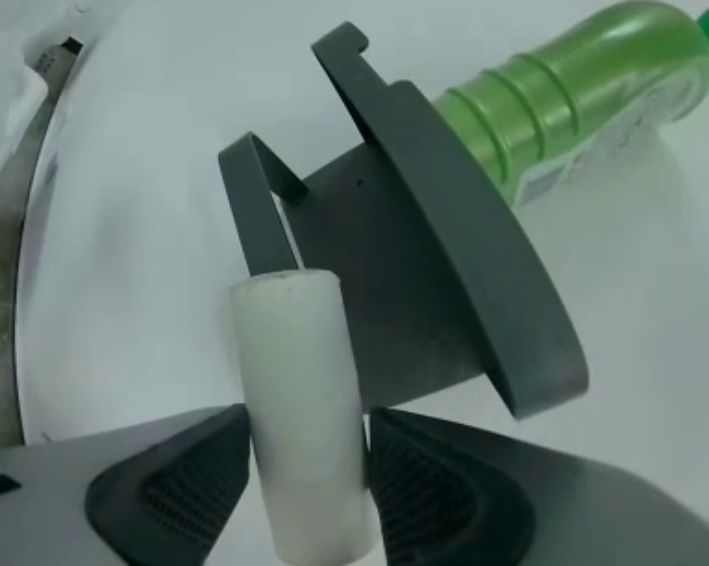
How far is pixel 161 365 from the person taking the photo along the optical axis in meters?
0.225

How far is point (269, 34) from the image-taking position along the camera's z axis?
0.818 feet

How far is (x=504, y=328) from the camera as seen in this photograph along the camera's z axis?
0.069 m

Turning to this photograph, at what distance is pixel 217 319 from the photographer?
21.1 centimetres

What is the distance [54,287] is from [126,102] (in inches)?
15.39

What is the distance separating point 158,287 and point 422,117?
0.280 m

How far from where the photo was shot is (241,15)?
27.9 cm

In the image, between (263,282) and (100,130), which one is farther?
(100,130)

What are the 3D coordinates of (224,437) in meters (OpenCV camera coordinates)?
(-0.040, 0.051, 0.078)

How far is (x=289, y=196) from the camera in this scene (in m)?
0.191

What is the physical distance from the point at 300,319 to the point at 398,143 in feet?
0.216

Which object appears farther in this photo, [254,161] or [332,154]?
[332,154]

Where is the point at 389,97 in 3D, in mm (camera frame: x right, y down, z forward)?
(13, -62, 83)

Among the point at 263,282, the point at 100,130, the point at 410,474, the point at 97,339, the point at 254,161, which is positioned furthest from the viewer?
the point at 100,130

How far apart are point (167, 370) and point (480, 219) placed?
0.275 meters

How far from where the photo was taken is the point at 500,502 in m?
0.046

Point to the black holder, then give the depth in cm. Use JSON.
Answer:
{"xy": [454, 263], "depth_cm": 7.3}

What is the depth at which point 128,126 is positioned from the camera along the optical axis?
33.2cm
